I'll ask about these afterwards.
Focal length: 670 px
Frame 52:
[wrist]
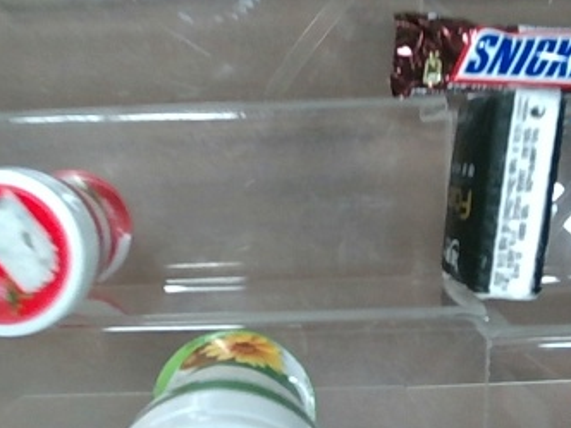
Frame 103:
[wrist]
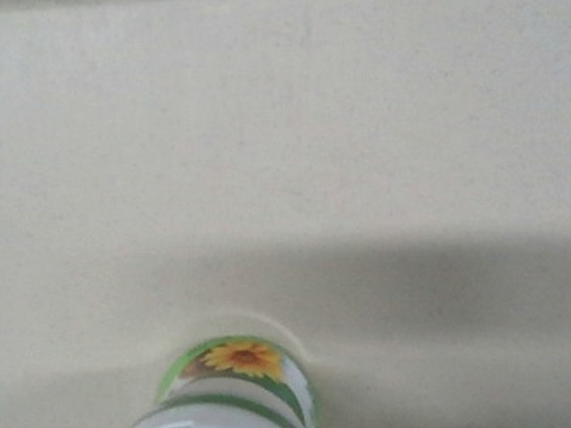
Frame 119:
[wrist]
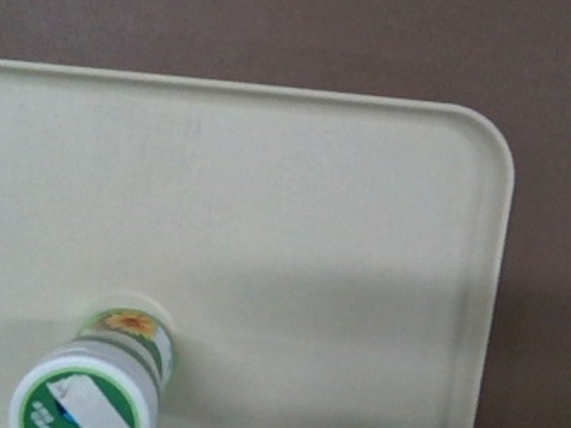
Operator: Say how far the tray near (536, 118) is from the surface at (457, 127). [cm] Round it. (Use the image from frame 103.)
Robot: 2 cm.
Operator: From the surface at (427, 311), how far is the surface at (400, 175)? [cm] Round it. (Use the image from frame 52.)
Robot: 15 cm.
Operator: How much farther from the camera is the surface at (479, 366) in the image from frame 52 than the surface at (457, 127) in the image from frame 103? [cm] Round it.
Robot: 4 cm.
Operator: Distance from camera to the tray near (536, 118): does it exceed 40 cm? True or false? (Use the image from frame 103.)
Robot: False.
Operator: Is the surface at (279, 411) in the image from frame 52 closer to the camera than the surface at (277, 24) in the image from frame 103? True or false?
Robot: True.
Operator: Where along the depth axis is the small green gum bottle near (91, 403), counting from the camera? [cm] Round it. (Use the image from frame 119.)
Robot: 23 cm.
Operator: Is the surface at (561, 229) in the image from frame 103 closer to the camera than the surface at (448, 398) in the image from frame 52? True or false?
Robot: True.
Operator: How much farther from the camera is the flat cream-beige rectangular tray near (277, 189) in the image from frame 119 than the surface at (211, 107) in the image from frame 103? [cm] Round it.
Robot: 11 cm.
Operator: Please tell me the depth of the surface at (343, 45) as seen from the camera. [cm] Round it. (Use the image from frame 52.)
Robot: 38 cm.
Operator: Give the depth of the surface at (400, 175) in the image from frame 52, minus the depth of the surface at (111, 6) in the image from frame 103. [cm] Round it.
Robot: 18 cm.
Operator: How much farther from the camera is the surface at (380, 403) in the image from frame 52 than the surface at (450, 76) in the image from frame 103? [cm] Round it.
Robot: 4 cm.
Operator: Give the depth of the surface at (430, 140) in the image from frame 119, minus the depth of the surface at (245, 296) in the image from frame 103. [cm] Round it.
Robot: 11 cm.
